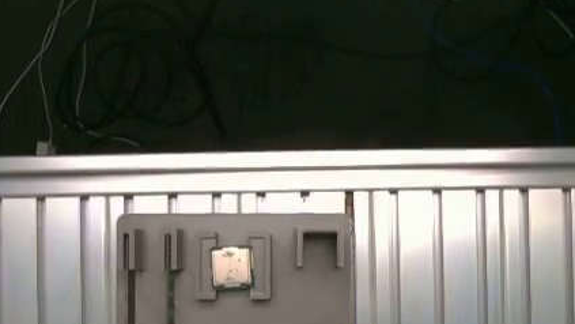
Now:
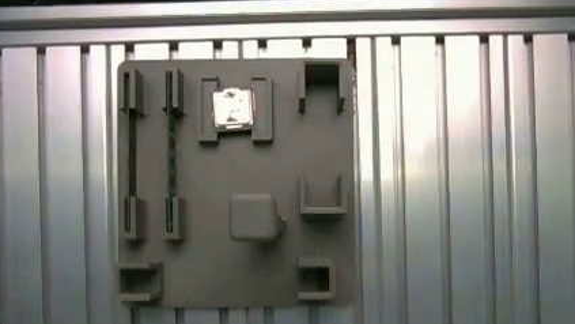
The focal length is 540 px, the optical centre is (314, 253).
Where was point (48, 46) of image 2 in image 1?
[47, 197]
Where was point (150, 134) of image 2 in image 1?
[148, 291]
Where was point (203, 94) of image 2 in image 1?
[201, 252]
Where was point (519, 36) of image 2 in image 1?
[515, 190]
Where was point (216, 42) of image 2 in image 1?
[215, 194]
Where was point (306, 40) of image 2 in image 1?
[304, 192]
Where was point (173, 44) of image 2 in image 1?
[172, 195]
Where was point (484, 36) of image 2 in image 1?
[480, 189]
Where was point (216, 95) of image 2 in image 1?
[215, 254]
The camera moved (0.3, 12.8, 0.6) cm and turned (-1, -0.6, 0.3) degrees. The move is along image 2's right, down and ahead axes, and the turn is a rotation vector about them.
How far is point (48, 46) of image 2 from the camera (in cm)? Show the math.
Match in image 1: (47, 197)
Lens distortion: small
Without the rotation = (47, 197) rotated by (1, 0.6, -0.3) degrees = (53, 189)
Shift in y = 189 - 46 = 143 px
Pixels from centre = 189 - 253 = -64 px
Depth = (focal length * move down - pixels from centre * move ahead) / shift = (540 * 12.8 - (-64) * 0.6) / 143 = (6912 - (-38.4)) / 143 = 6950.4 / 143 = 48.6 cm
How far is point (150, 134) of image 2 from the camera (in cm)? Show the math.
Match in image 1: (148, 291)
Lens distortion: small
Without the rotation = (148, 291) rotated by (1, 0.6, -0.3) degrees = (155, 282)
Shift in y = 282 - 134 = 148 px
Pixels from centre = 282 - 253 = 29 px
Depth = (focal length * move down - pixels from centre * move ahead) / shift = (540 * 12.8 - 29 * 0.6) / 148 = (6912 - 17.4) / 148 = 6894.6 / 148 = 46.6 cm
